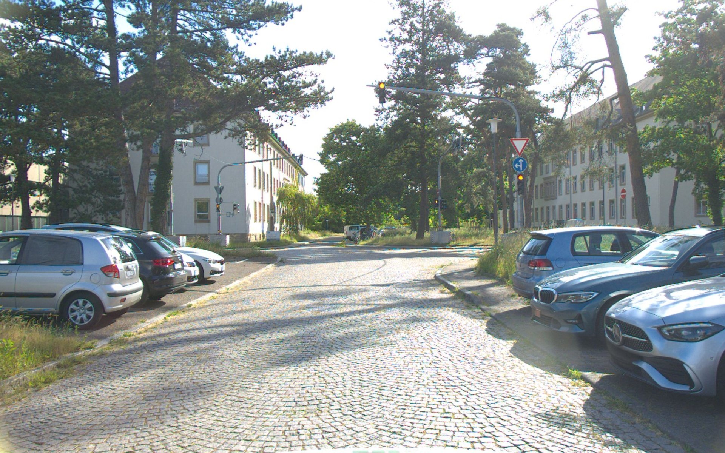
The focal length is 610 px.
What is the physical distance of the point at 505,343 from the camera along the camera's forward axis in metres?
8.53

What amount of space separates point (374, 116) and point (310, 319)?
45.3 m

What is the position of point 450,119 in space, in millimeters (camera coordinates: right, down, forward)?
(6664, -8028, 49458)

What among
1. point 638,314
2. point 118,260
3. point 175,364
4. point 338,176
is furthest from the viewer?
point 338,176

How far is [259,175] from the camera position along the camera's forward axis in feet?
220

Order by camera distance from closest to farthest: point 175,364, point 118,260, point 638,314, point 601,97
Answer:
point 638,314 < point 175,364 < point 118,260 < point 601,97

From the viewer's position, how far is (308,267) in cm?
2458

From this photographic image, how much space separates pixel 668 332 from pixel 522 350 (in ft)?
9.19

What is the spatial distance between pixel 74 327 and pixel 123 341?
1034 mm

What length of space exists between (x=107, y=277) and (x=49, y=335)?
1.75m

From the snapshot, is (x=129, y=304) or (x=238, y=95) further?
(x=238, y=95)

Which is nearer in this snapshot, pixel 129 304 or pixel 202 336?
pixel 202 336

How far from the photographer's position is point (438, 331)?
9222mm

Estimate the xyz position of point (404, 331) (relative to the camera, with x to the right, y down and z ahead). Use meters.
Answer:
(0.55, 1.55, 9.11)

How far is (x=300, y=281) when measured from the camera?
18.2 metres

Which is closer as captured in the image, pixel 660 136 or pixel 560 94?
pixel 560 94

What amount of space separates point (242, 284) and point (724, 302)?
49.6 feet

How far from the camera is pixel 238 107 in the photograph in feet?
92.5

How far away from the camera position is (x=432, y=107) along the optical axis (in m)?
48.6

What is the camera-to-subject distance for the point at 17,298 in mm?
9534

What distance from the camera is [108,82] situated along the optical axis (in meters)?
28.4

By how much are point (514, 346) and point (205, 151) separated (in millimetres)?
53658

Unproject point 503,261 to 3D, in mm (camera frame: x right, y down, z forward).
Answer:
(3671, 990, 16639)
